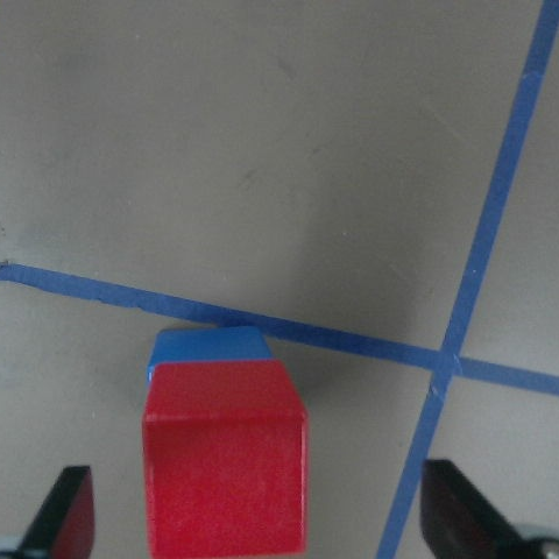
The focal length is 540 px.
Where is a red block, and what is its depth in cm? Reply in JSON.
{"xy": [225, 422], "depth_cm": 15.9}
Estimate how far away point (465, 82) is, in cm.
23.7
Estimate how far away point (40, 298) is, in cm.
24.8
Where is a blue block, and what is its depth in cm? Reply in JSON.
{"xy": [240, 342], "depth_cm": 22.7}
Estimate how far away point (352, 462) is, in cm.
26.9
